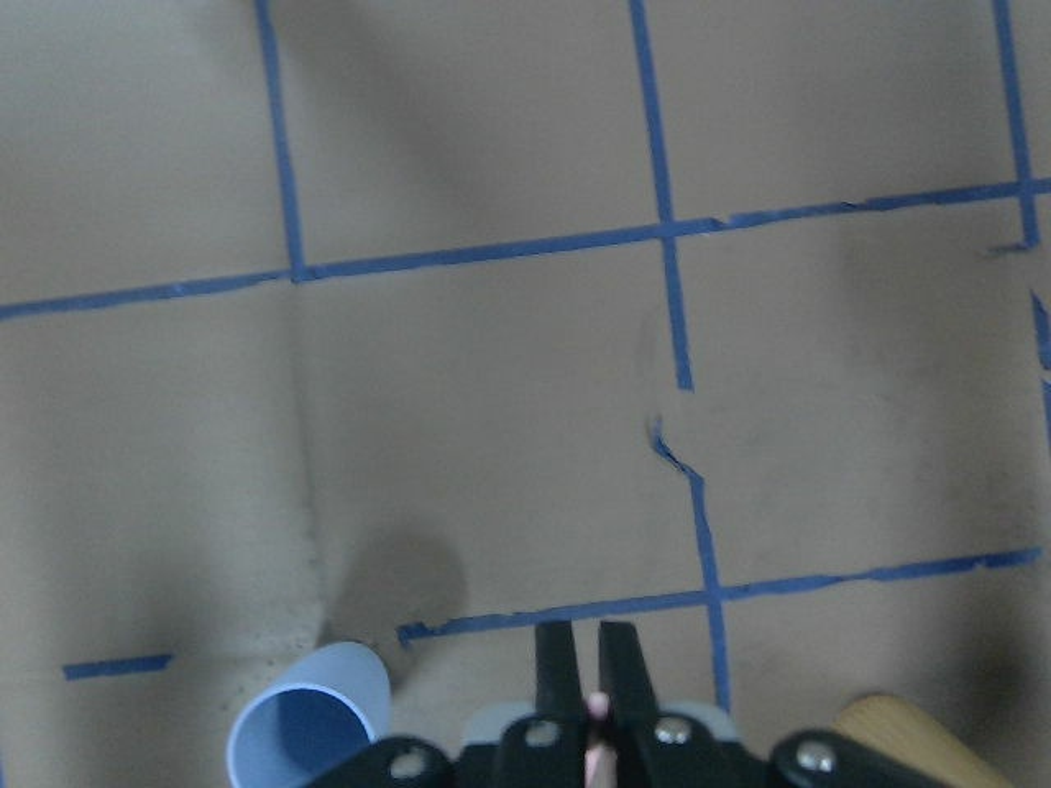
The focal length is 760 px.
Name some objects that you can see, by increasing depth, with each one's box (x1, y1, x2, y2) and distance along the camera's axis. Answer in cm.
- blue tape: [255, 0, 309, 282], 48.9 cm
- blue tape: [992, 0, 1041, 248], 48.9 cm
- light blue cup: [227, 642, 391, 788], 49.1 cm
- blue tape: [0, 271, 289, 322], 49.2 cm
- blue tape: [650, 420, 732, 712], 49.4 cm
- blue tape: [723, 547, 1043, 601], 49.5 cm
- blue tape: [397, 591, 709, 645], 49.6 cm
- blue tape: [62, 653, 172, 681], 49.7 cm

